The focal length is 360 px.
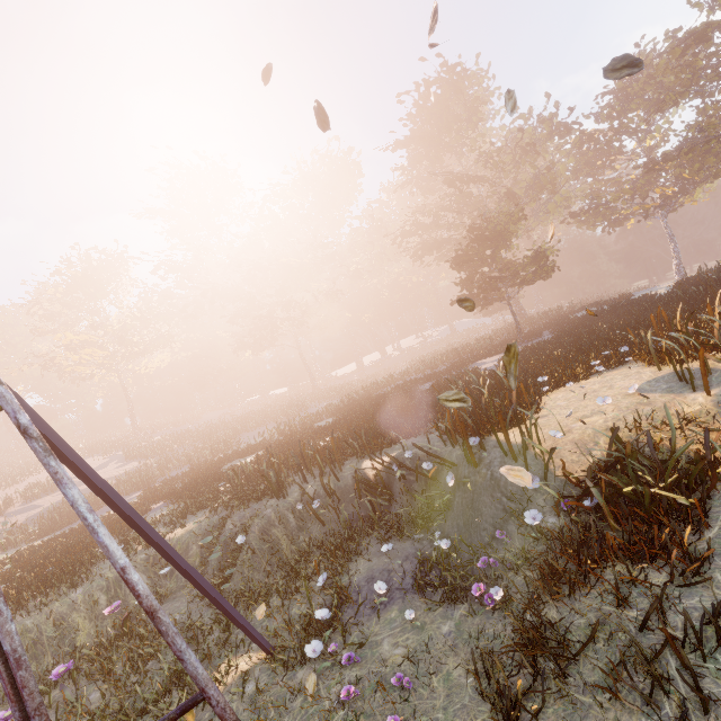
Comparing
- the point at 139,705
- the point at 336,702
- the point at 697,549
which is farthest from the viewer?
the point at 139,705

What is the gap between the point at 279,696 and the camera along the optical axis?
4.74m

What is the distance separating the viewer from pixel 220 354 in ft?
196

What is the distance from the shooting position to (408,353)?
7069 centimetres

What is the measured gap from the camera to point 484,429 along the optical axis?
8.49 meters

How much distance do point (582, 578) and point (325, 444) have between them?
1120 centimetres

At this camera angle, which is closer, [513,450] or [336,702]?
[336,702]

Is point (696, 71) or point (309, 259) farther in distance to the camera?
point (309, 259)

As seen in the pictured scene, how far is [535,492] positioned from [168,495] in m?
19.4

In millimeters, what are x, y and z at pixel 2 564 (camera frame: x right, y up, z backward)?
(-16232, -9279, -16359)

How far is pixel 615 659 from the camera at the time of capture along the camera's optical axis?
3.38m

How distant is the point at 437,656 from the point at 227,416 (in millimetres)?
56106

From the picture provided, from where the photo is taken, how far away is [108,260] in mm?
49625

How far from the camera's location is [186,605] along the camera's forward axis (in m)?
8.37

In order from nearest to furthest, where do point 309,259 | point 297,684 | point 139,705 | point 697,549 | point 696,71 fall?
1. point 697,549
2. point 297,684
3. point 139,705
4. point 696,71
5. point 309,259

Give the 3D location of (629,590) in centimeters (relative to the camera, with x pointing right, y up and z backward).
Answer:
(292, -250, -391)

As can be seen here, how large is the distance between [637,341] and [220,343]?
5922cm

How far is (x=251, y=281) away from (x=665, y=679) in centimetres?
5268

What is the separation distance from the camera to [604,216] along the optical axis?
131 feet

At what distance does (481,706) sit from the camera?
3658 millimetres

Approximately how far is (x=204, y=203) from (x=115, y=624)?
58654 millimetres

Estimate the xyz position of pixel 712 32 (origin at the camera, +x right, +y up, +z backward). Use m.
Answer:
(21.96, 20.48, -22.48)

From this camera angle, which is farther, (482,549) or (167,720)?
(482,549)
